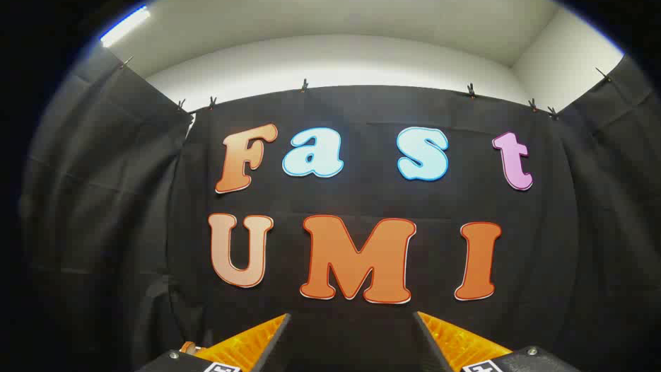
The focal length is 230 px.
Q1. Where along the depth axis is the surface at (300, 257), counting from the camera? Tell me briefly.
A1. I'd say 0.757m.

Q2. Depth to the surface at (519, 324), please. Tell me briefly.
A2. 0.490m, roughly.

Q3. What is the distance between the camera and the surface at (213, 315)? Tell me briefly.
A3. Around 0.784m.

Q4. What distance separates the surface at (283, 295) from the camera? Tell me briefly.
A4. 0.731m or so.

